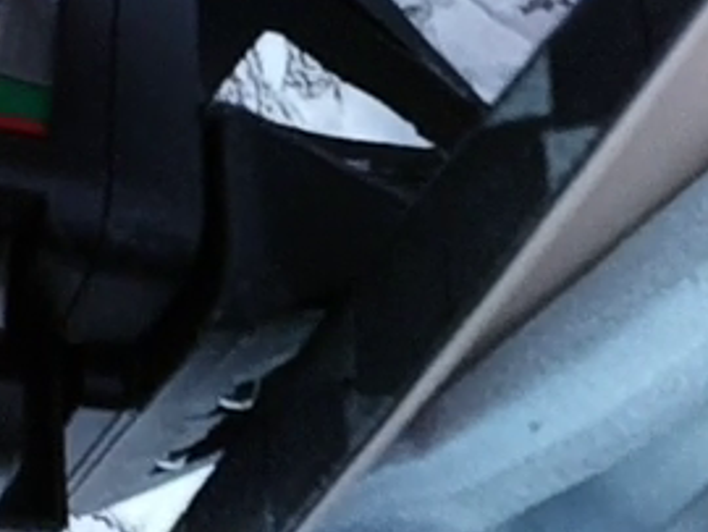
* **pixel (302, 415) range from camera:** 7.4 cm
* **camera-to-pixel (218, 121) distance:** 8.0 cm
* **farther item, pixel (174, 467) vs pixel (98, 27):** pixel (174, 467)
* **farther target (pixel (525, 35), pixel (187, 129)):** pixel (525, 35)
* **Euclidean distance pixel (98, 27) to pixel (525, 35):** 10.7 cm
* **Euclidean distance pixel (302, 415) to pixel (218, 121):** 2.7 cm
* **measured depth of pixel (253, 294):** 7.6 cm
